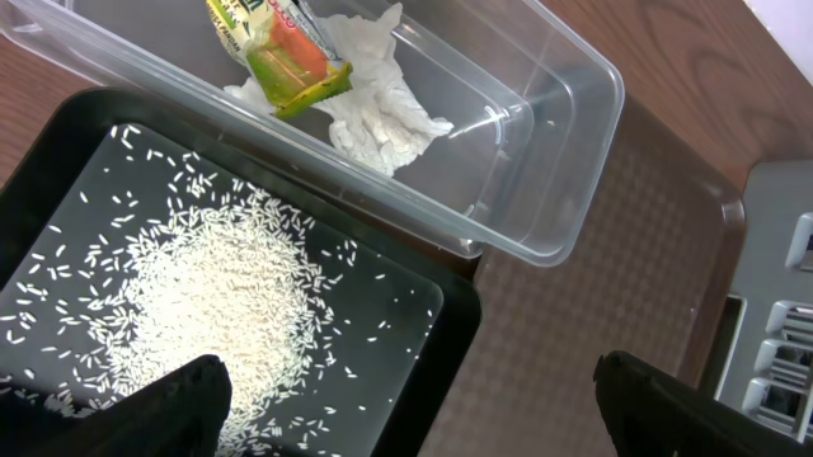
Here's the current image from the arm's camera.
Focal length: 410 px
If the end effector should aim straight at the white tissue, what in-plane move is needed (inches)? left 0.6 inches, then up 0.5 inches
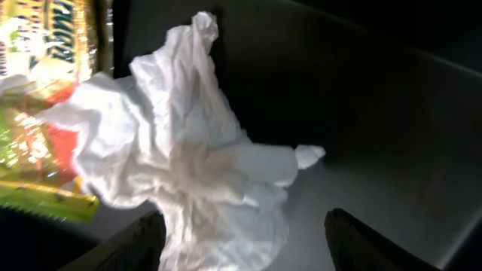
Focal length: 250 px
If the end effector should aim straight at the wrapper, what in-plane move is needed (inches)? left 3.3 inches, then up 2.3 inches
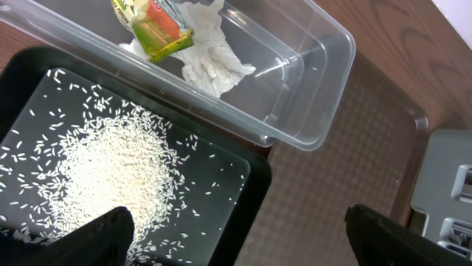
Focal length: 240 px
If the end effector should aim straight at the snack wrapper, what in-plane move is needed (inches)? left 3.2 inches, then up 2.8 inches
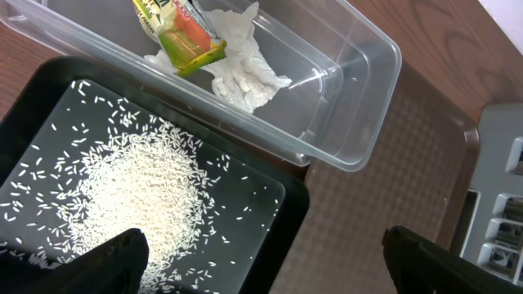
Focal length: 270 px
If the end effector should aim straight at the white tissue at (248, 84), what in-plane move is needed (inches)? left 0.6 inches, then up 0.4 inches
